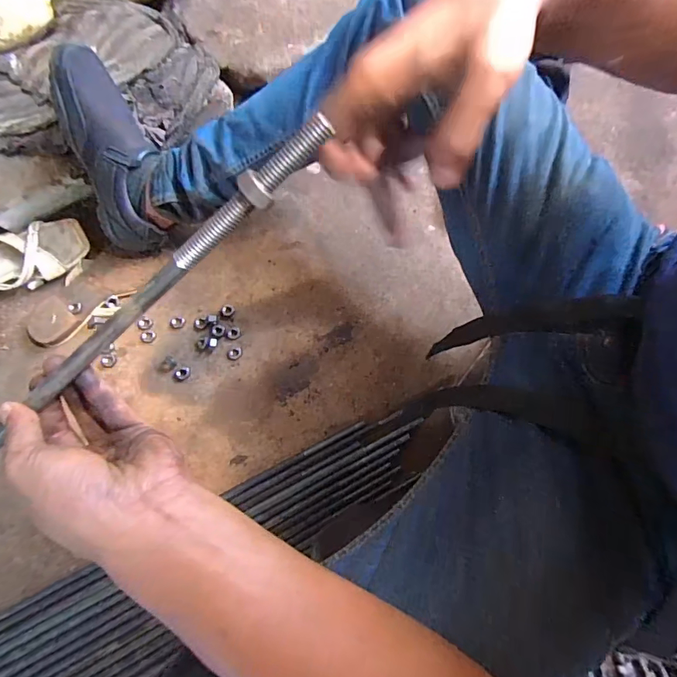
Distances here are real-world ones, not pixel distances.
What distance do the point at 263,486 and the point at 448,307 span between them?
39.5 centimetres

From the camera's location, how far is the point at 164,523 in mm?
220

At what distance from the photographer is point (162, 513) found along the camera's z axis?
0.728ft

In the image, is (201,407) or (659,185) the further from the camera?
(659,185)

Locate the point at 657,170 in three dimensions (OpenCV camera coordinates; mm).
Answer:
(570, -301, 787)

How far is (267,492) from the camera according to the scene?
638mm

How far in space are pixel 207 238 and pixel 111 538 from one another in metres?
0.155

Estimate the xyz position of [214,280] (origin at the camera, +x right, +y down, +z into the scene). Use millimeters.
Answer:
(-200, -93, 711)

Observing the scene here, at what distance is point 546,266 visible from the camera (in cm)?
40.9

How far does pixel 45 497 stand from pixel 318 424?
1.545 feet

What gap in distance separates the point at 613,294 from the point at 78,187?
74.3 centimetres

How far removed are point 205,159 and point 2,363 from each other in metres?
0.447

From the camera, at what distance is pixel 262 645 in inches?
7.90

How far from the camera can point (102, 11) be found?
684 millimetres

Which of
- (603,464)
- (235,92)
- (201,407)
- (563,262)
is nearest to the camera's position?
(603,464)

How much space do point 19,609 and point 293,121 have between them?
2.421 ft

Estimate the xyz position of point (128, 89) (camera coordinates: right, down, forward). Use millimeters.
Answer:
(-318, -377, 666)

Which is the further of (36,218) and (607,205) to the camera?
(36,218)

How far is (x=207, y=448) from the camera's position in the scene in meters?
0.658

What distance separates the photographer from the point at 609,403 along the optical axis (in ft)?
1.132

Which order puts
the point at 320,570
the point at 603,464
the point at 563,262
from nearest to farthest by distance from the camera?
the point at 320,570 → the point at 603,464 → the point at 563,262

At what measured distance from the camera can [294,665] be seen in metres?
0.198

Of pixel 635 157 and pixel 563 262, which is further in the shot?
pixel 635 157
